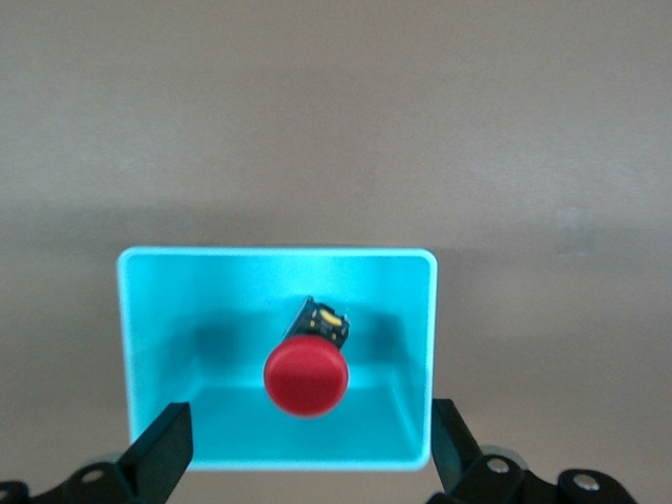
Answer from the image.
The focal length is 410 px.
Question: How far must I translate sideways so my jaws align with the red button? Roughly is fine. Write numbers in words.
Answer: Four millimetres to the left

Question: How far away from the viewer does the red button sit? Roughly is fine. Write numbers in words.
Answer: One hundred eighty-five millimetres

